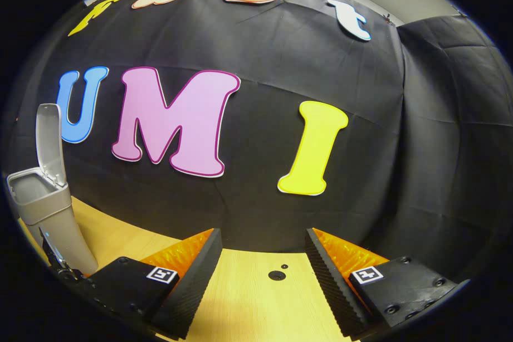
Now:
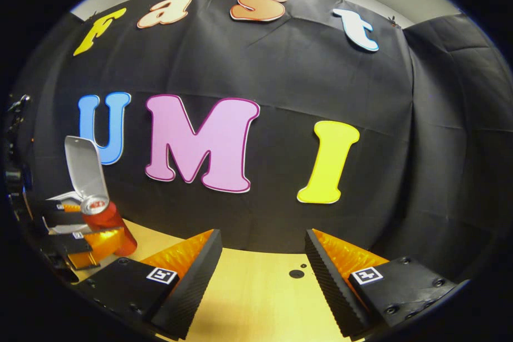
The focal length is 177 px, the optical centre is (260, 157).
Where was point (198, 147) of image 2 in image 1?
[169, 122]
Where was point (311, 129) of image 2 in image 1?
[296, 109]
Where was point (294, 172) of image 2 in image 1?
[275, 157]
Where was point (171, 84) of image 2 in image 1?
[150, 57]
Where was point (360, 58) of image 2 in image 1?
[352, 45]
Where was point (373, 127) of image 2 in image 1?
[362, 113]
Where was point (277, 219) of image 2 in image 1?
[254, 211]
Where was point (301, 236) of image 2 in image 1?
[281, 233]
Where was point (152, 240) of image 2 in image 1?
[117, 232]
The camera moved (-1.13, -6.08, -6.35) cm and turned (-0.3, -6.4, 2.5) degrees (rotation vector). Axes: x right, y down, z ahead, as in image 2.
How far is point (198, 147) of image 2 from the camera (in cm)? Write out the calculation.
Match in image 1: (169, 122)
Lens distortion: too large to triangulate
Depth ≈ 50.0 cm
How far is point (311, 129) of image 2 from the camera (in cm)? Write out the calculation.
Match in image 1: (296, 109)
Lens distortion: too large to triangulate
Depth ≈ 50.5 cm
